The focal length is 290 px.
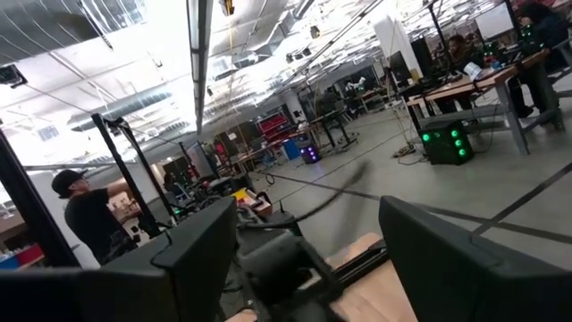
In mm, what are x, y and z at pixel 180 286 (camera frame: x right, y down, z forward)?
(-22, 27, 62)

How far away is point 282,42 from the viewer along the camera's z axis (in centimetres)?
510.0

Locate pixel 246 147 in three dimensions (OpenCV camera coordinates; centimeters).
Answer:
(-73.0, -22.4, 547.5)

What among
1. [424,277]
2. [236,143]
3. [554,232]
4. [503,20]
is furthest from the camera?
[236,143]

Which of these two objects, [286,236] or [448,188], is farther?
[448,188]

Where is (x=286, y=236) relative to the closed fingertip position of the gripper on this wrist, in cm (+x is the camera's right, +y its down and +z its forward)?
(-0.9, 6.2, 19.4)

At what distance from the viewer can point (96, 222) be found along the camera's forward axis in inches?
83.15

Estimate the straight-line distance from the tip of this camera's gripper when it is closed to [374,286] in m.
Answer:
0.742

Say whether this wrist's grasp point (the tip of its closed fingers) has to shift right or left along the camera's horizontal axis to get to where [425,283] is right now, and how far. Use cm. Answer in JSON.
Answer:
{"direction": "right", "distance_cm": 2.8}

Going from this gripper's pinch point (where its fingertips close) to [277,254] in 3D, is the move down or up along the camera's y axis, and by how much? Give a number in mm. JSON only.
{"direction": "down", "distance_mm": 75}

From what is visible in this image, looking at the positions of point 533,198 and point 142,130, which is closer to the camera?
point 533,198

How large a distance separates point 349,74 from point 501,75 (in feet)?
9.999

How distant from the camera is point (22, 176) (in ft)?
2.006

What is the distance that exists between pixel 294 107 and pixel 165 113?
2289 millimetres

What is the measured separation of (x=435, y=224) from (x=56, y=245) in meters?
0.784

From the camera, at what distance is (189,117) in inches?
196.16

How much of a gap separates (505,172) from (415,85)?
1.462 m

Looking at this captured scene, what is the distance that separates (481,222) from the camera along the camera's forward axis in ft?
6.904

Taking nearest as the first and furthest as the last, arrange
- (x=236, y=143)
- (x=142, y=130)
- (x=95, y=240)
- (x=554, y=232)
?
(x=554, y=232) → (x=95, y=240) → (x=142, y=130) → (x=236, y=143)

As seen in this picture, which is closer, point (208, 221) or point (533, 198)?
point (208, 221)

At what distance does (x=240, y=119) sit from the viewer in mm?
5404

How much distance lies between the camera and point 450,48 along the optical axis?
329.4 centimetres

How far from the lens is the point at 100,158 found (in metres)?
4.465

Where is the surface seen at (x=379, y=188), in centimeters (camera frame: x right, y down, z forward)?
(114.8, 35.5, 353.7)

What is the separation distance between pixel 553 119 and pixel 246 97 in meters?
4.222

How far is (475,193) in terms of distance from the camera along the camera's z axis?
250.4 centimetres

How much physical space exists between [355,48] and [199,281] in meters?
5.748
